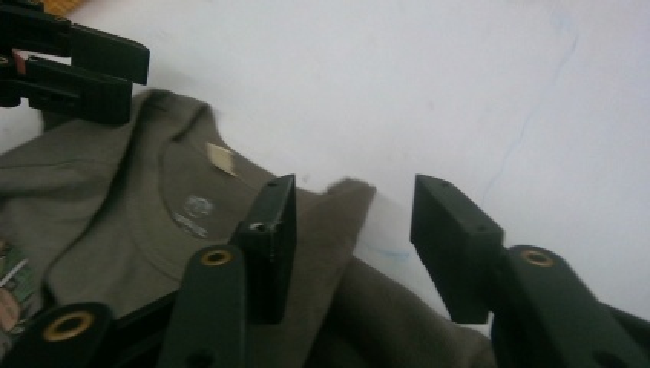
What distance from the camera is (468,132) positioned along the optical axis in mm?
158

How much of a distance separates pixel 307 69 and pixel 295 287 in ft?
0.467

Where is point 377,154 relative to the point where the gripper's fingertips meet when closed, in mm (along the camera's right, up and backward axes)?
(17, 21, -52)

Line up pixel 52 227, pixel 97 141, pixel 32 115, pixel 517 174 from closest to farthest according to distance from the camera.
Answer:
1. pixel 517 174
2. pixel 52 227
3. pixel 97 141
4. pixel 32 115

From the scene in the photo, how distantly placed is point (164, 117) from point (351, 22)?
138mm

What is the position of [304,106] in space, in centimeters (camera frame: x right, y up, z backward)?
(-1.2, 4.4, -19.3)

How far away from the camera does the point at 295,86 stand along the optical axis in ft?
0.669

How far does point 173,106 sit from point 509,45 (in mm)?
204

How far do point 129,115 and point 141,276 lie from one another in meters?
0.084

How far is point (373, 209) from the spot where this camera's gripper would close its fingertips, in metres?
0.039

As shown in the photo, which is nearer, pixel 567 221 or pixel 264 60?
pixel 567 221

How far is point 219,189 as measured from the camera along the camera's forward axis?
0.175m

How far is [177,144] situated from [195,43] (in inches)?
4.11

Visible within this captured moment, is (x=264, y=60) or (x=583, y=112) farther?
(x=264, y=60)

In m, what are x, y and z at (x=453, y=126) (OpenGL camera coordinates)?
(0.062, 0.028, -0.162)

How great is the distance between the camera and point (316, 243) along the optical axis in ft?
0.430

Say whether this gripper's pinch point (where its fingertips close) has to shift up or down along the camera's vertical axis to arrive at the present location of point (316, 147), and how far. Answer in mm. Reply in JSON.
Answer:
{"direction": "up", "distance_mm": 25}

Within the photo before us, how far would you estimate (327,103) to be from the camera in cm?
19.0

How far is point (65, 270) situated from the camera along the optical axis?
0.164m

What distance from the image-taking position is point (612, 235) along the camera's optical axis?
121mm

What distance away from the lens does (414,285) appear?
122 mm

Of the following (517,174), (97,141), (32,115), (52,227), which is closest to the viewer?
(517,174)

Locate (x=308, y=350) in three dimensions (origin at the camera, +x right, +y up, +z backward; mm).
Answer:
(-5, -51, -101)

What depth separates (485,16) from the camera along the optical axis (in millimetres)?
196

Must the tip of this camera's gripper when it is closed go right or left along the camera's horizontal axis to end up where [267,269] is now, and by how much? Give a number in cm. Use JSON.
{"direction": "left", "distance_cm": 2.1}

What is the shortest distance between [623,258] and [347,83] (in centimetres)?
14.7
